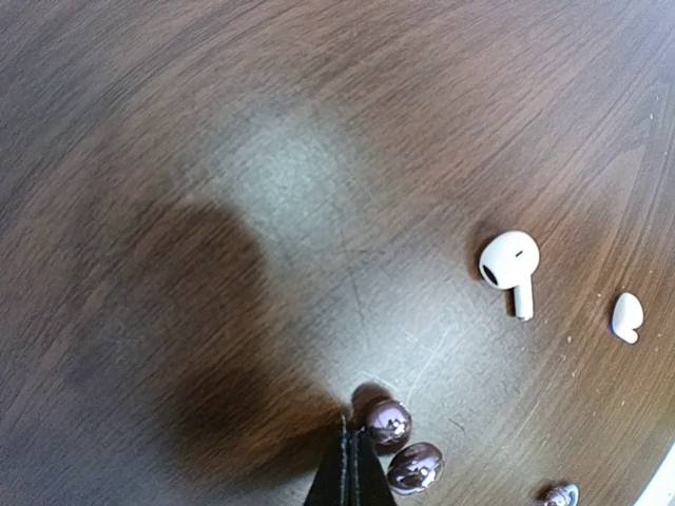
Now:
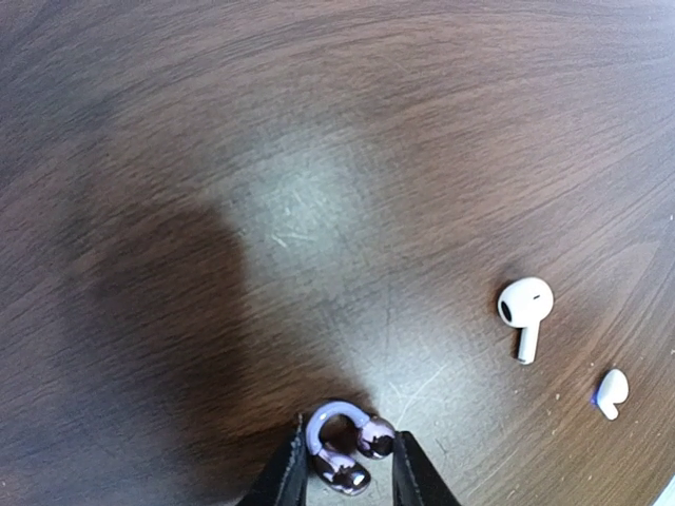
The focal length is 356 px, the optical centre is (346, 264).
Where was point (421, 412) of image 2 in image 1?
[425, 399]
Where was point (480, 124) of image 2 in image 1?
[411, 78]
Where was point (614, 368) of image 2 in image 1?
[624, 291]
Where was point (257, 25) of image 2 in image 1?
[135, 55]
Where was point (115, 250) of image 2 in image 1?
[75, 335]
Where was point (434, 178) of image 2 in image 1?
[372, 156]
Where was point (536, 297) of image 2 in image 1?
[518, 254]
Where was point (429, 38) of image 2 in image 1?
[329, 0]
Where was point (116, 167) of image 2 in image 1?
[47, 255]
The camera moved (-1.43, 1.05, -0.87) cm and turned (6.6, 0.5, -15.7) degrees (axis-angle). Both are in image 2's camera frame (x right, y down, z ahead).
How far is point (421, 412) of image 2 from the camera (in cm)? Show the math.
Match in image 1: (425, 399)
Lens distortion: too large to triangulate
Depth: about 10.6 cm
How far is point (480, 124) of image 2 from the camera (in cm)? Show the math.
Match in image 1: (411, 78)
Lens distortion: too large to triangulate
Depth: about 10.8 cm
